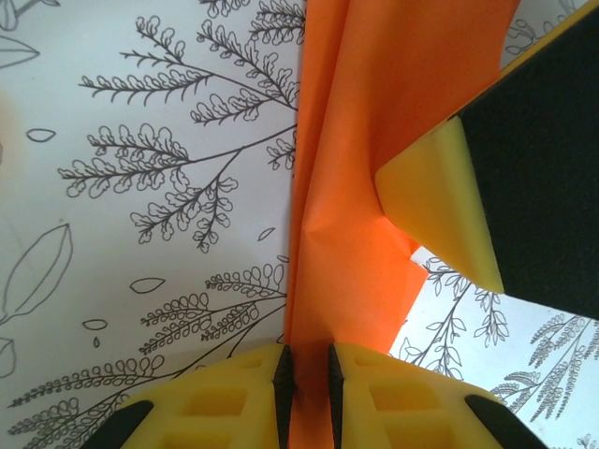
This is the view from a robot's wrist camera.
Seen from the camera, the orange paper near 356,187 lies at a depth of 3.7 inches.
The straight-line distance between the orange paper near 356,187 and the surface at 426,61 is 1.7 inches.
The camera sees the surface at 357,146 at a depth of 3.7 inches.
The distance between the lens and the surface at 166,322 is 3.3 inches.
